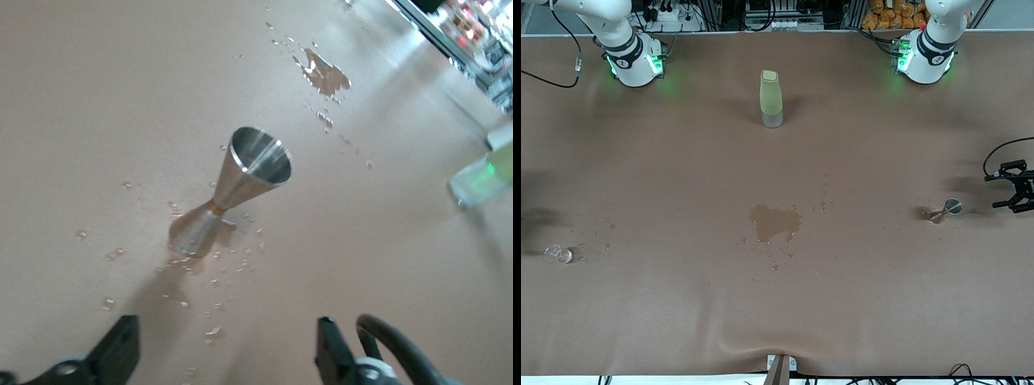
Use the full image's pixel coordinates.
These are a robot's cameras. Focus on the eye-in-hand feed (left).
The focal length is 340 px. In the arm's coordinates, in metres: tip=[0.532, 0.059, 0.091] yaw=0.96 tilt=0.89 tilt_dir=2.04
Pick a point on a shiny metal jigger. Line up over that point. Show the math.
Shiny metal jigger: pixel (233, 193)
Going straight down, the gripper lands at: (164, 377)
Offset right in the picture ≈ 0.007 m
Offset up in the picture ≈ 0.102 m
Picture right, in the arm's axes = (cos(yaw), sin(yaw)) = (cos(0.96), sin(0.96)) = (0.574, 0.819)
Picture up, in the arm's axes = (-sin(yaw), cos(yaw)) = (-0.819, 0.574)
Move = offset right × picture right + offset up × picture up = 0.007 × (0.574, 0.819) + 0.102 × (-0.819, 0.574) = (-0.080, 0.064) m
New position = tip + move = (0.532, 0.059) + (-0.080, 0.064) = (0.452, 0.123) m
Distance to move = √((-0.080)² + 0.064²) = 0.102 m
Lined up before moving (within 0.02 m)? 0.102 ≥ 0.02, so no
